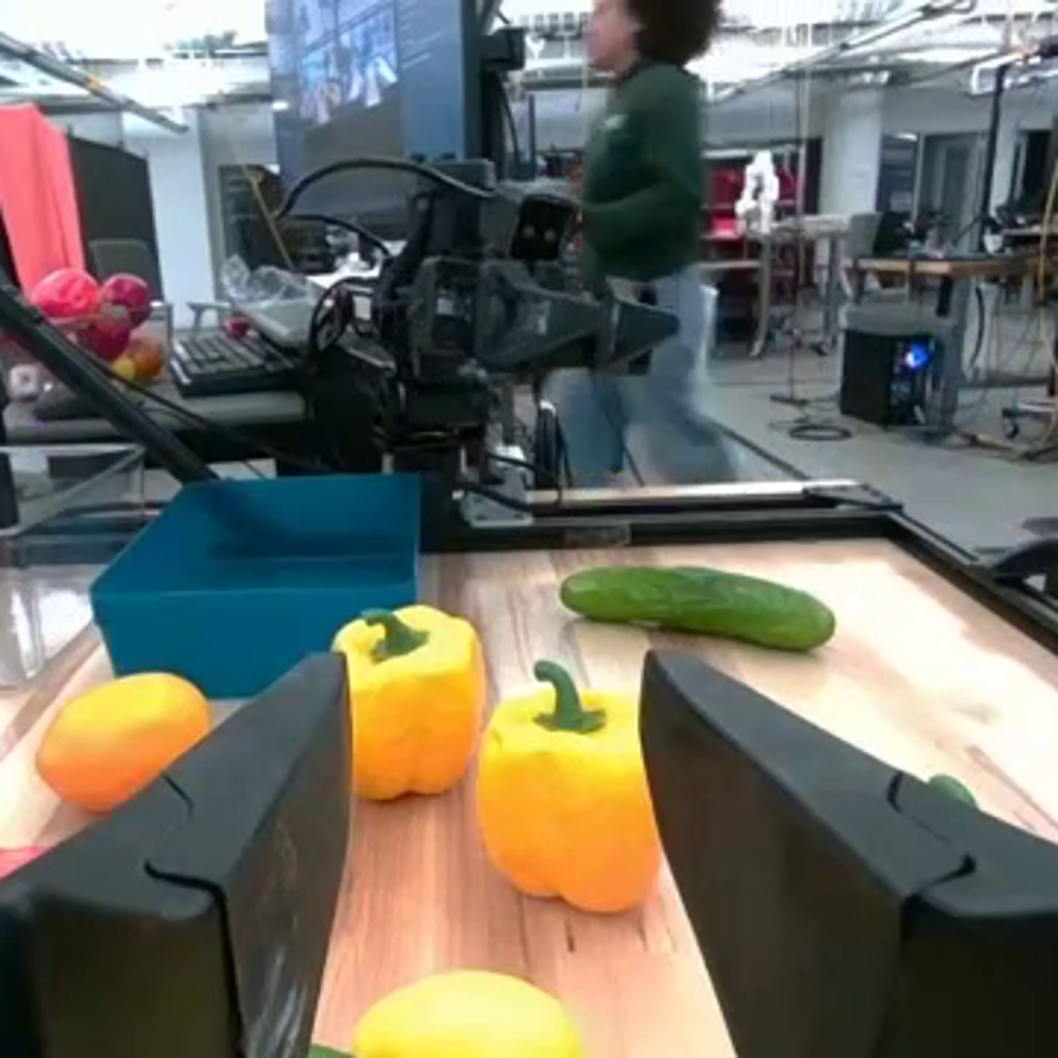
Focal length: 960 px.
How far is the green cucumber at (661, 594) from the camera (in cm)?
58.0
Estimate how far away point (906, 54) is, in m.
4.503
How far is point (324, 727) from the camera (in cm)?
8.6
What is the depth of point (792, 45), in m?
4.549
